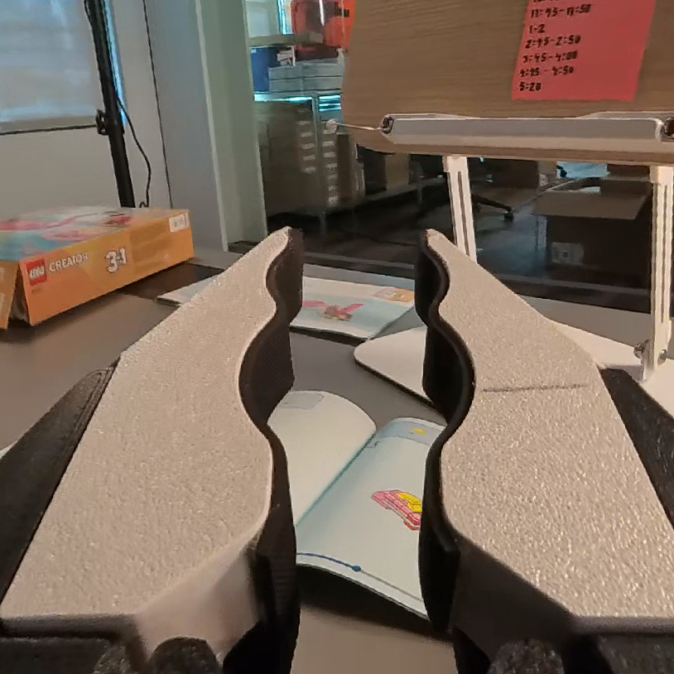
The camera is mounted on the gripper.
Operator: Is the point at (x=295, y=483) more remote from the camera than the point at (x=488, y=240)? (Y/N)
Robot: N
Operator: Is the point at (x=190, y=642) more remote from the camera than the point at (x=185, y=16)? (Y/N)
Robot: N
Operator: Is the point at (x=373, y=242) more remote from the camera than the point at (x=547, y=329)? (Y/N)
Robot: Y
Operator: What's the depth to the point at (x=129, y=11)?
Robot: The point at (x=129, y=11) sits about 3.56 m away.
